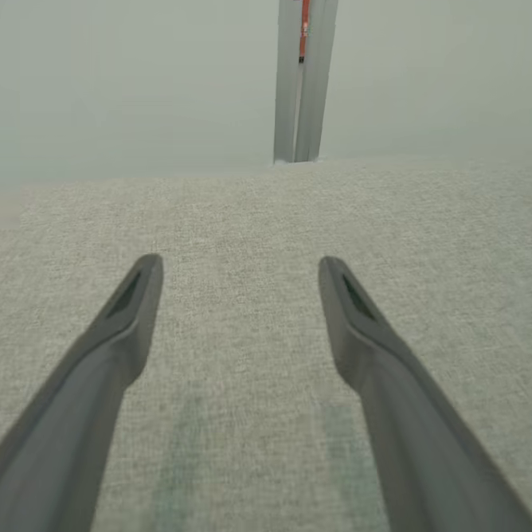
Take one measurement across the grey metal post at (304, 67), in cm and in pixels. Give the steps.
Physical span ≈ 7.8 cm
Edges: (276, 65), (330, 69)
Apparent span = √((330 - 276)² + (69 - 65)²) = 54 px
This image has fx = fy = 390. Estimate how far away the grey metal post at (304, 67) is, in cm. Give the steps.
Depth = focal length · physical span / apparent span = 390 · 7.8 / 54 = 56.3 cm
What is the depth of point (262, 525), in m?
0.106
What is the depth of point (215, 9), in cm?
49.6
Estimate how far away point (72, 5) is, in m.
0.474
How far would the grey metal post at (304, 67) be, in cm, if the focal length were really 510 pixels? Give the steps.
Depth = focal length · physical span / apparent span = 510 · 7.8 / 54 = 73.7 cm
